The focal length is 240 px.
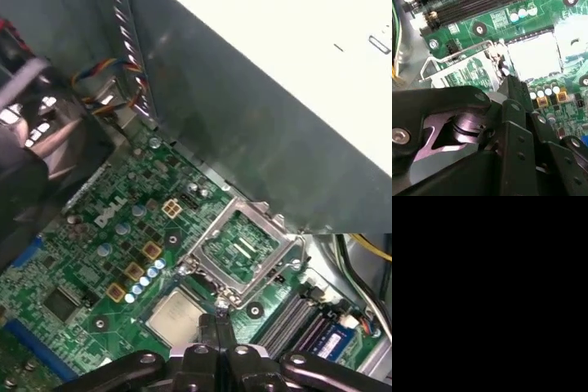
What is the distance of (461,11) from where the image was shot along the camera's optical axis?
190 millimetres

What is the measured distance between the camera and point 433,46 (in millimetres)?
210

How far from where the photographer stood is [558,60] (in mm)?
204

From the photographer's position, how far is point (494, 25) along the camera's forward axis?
0.198 m

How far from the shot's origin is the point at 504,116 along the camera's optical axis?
0.108m

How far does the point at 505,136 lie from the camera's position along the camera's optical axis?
0.292 ft

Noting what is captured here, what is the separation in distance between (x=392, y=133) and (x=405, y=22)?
0.546 ft

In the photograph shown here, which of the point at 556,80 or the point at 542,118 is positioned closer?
the point at 542,118

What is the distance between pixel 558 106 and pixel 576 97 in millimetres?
20

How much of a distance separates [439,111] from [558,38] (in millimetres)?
139

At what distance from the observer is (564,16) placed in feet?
0.614

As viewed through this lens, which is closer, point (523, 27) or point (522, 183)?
point (522, 183)

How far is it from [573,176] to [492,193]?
0.112 feet

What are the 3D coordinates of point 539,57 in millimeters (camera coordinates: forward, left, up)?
(203, -42, 34)

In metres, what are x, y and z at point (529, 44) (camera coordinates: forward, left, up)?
(0.199, -0.033, 0.044)

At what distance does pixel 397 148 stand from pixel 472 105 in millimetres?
48

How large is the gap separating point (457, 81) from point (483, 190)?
169 mm

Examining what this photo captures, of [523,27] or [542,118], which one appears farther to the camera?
[523,27]

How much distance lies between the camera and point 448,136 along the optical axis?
11.2 centimetres

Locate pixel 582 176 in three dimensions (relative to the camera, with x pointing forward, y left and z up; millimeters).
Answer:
(88, -35, -30)

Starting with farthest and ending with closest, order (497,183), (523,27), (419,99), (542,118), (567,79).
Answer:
(567,79) > (523,27) > (542,118) > (419,99) > (497,183)

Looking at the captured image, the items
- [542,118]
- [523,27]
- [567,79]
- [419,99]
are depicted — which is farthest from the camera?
[567,79]

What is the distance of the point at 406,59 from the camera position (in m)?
0.233
